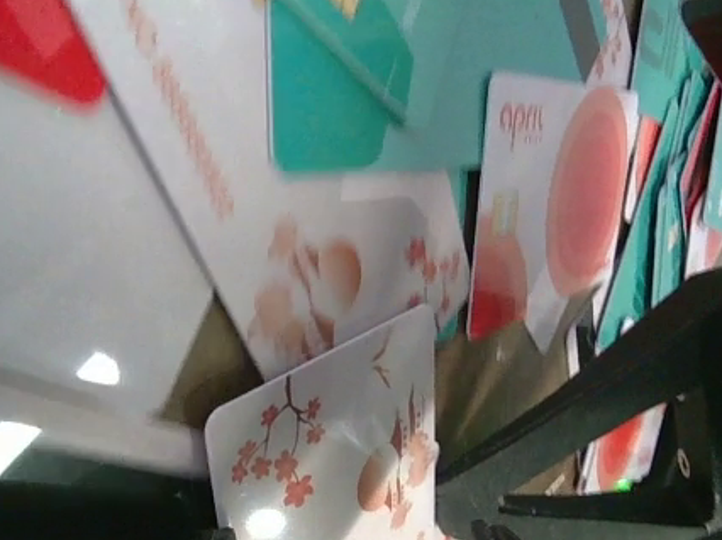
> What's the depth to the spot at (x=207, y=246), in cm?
Around 8.5 centimetres
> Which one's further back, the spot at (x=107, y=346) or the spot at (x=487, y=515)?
The spot at (x=487, y=515)
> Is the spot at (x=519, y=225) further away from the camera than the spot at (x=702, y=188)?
No
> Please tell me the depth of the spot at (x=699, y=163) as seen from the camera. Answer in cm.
Around 24.1 centimetres
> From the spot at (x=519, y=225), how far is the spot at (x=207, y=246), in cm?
Around 8.5 centimetres
